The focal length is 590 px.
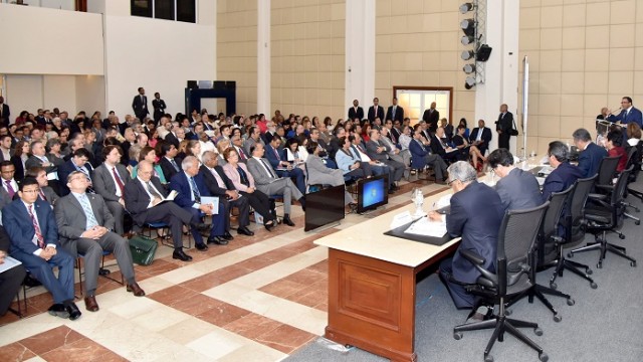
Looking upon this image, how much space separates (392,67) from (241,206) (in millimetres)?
10365

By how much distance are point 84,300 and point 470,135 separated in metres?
11.3

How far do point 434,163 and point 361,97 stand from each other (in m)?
6.01

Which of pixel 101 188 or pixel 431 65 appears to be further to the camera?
pixel 431 65

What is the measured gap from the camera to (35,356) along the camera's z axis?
4609 millimetres

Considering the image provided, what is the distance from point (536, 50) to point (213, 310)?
12170mm

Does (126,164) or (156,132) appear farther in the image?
(156,132)

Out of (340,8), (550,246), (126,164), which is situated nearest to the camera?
(550,246)

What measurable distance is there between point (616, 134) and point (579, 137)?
5.23 feet

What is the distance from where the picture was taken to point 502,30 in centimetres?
1508

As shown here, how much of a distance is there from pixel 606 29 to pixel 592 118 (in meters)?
2.09

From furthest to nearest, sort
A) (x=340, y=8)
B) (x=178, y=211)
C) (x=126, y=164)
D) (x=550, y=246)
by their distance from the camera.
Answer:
1. (x=340, y=8)
2. (x=126, y=164)
3. (x=178, y=211)
4. (x=550, y=246)

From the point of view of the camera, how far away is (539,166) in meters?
8.95

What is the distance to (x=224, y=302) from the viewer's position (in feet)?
18.8

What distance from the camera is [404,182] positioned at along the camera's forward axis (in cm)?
1250

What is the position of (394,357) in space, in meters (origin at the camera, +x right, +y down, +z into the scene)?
(0.54, 1.31, 4.35)

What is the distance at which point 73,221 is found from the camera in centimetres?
582

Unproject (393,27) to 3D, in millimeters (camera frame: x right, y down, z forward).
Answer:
(2078, -4432, 16953)

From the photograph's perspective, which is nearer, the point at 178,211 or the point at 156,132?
the point at 178,211

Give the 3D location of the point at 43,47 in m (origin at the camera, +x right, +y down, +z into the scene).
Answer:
(-7.67, -3.68, 16.19)

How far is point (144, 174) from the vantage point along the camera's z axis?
23.1 ft

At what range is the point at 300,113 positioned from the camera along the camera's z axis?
756 inches

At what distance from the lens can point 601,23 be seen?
1388 cm
